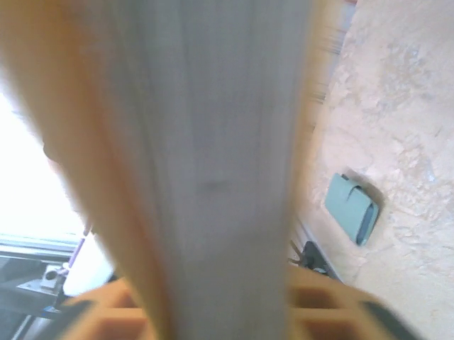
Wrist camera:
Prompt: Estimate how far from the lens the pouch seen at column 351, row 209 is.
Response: 42.6 cm.

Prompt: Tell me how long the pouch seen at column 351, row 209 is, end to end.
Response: 10.7 cm.

